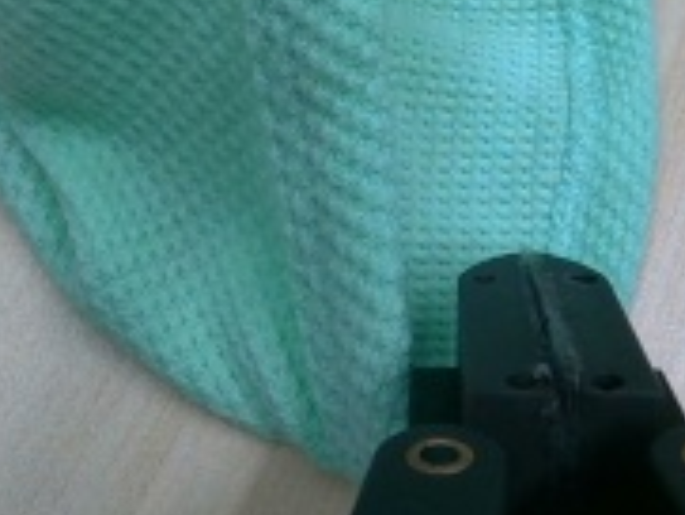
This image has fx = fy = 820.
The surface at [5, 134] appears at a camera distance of 0.11 meters.
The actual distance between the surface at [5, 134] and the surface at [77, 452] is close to 0.04 meters.
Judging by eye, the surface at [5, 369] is 0.11 meters from the camera.
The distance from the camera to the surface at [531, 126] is 0.10 meters.
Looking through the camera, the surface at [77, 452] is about 0.11 meters away.
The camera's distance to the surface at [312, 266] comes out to 0.09 meters.
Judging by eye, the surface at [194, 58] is 0.08 meters from the camera.
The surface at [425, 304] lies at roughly 0.10 meters from the camera.
